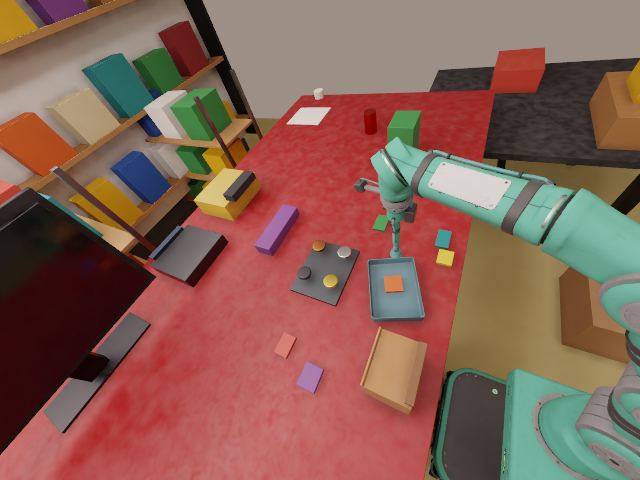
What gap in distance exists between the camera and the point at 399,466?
23.96 inches

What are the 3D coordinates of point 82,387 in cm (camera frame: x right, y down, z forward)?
(-83.3, 51.7, 90.1)

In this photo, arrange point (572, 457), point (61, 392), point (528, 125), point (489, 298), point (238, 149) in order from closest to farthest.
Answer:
1. point (572, 457)
2. point (61, 392)
3. point (528, 125)
4. point (489, 298)
5. point (238, 149)

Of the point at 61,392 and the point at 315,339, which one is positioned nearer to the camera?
the point at 315,339

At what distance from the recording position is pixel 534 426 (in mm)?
633

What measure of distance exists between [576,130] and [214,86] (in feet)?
9.527

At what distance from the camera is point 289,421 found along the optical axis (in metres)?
0.713

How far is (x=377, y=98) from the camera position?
5.705 feet

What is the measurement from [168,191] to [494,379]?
2.627 meters

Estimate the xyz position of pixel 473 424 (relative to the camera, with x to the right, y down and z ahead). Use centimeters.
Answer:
(67.0, 80.5, 112.0)

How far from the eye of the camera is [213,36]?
232.2 cm

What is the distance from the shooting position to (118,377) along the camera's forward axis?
90.7 centimetres

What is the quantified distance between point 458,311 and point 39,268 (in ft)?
6.409

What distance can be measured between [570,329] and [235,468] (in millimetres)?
1735

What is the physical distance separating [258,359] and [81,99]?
201.1 centimetres

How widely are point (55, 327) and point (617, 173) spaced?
3464 mm

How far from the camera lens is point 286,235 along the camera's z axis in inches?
45.20

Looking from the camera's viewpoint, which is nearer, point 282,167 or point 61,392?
point 61,392

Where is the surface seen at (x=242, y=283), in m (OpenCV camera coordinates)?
(-0.314, 0.176, 1.039)

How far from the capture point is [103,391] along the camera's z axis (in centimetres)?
88.7

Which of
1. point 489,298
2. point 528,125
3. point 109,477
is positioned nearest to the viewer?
point 109,477

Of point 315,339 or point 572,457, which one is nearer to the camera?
point 572,457

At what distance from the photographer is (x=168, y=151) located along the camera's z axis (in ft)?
7.185
